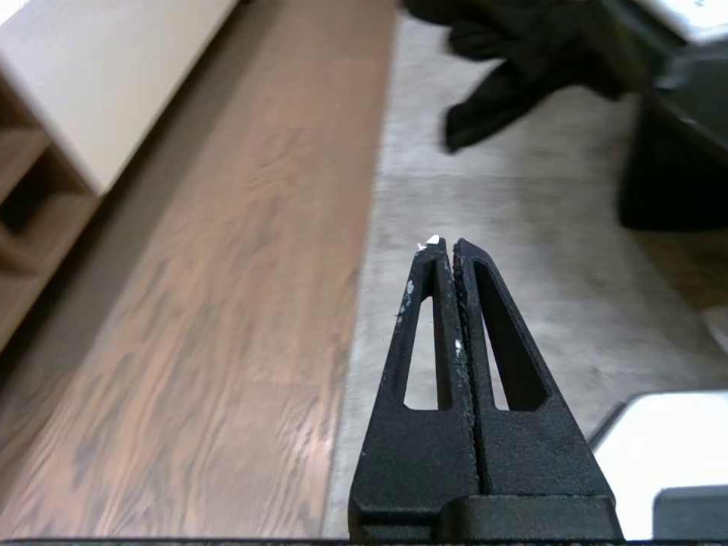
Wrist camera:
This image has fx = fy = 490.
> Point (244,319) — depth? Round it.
Its depth is about 88cm.
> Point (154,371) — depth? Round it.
Its depth is about 84cm.
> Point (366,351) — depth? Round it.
Its depth is about 82cm.
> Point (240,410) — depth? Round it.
Its depth is about 79cm.
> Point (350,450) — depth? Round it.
Its depth is about 72cm.
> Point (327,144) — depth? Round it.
Its depth is about 113cm.
